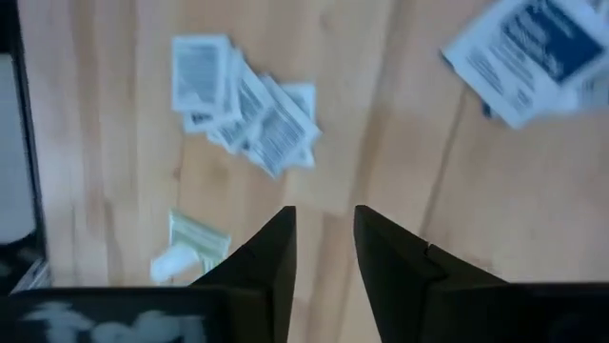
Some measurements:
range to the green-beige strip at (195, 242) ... 24.8 cm
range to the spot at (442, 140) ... 16.1 cm
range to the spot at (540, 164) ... 14.7 cm
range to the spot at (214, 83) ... 20.1 cm
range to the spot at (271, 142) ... 19.7 cm
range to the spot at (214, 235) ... 24.0 cm
